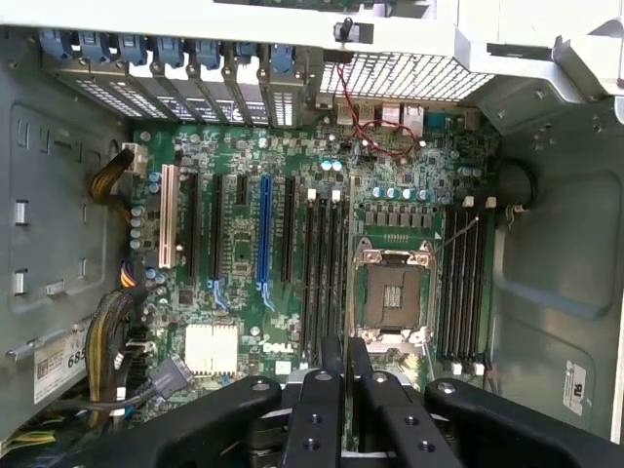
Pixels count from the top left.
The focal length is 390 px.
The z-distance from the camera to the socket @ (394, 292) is 34.7 cm.
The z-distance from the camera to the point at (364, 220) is 34.2 cm.
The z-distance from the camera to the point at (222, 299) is 33.5 cm.
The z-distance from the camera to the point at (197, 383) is 34.1 cm.
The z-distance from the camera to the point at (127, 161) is 27.6 cm.
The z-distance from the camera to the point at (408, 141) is 33.5 cm.
